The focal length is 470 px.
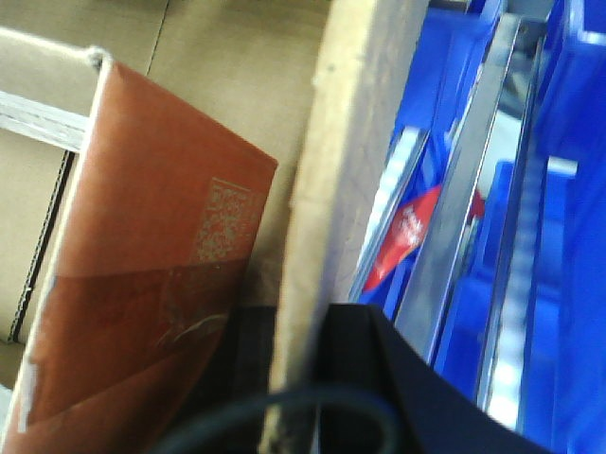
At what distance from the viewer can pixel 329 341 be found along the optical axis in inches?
3.69

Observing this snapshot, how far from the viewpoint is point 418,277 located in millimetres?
459

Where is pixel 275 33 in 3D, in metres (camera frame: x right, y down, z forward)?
(-0.017, -0.112, 0.293)

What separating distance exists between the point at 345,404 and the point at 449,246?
1.397ft

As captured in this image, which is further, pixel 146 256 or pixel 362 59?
pixel 146 256

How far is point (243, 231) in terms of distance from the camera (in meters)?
0.218

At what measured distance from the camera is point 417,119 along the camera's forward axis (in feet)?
2.179

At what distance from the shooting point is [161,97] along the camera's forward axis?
0.118m

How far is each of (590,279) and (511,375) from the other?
0.388ft

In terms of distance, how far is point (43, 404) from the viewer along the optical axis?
0.108 m

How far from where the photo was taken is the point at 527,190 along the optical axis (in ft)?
1.932

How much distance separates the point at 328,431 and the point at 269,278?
17.5cm

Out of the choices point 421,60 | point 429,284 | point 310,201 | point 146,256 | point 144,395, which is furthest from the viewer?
point 421,60

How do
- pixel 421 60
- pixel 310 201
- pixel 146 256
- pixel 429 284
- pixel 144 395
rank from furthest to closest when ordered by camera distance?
pixel 421 60
pixel 429 284
pixel 144 395
pixel 146 256
pixel 310 201

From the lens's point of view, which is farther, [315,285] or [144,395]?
[144,395]

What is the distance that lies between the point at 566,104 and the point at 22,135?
0.541m

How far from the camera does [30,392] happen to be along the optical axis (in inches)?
4.08

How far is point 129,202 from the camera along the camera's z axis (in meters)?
0.114

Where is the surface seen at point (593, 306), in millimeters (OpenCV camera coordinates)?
(253, 83, 411)

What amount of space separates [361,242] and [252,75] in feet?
0.442

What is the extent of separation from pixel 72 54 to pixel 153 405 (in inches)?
4.54

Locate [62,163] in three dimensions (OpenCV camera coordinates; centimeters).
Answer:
(-14.8, -3.1, 29.3)

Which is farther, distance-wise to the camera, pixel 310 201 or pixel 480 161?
pixel 480 161
